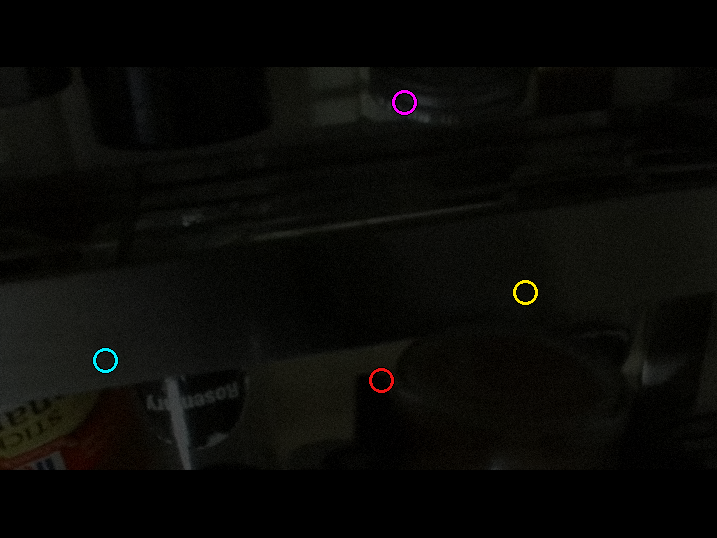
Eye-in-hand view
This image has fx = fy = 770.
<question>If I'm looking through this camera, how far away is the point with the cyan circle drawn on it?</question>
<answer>Approximately 14.9 cm</answer>
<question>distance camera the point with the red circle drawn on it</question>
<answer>Approximately 15.5 cm</answer>
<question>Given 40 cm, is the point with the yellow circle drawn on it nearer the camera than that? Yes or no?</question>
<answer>Yes</answer>
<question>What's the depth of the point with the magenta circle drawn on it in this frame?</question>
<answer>Approximately 19.8 cm</answer>
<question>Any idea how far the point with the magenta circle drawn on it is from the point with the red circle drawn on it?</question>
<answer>Approximately 7.8 cm</answer>
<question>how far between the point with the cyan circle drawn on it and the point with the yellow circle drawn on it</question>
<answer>Approximately 8.7 cm</answer>
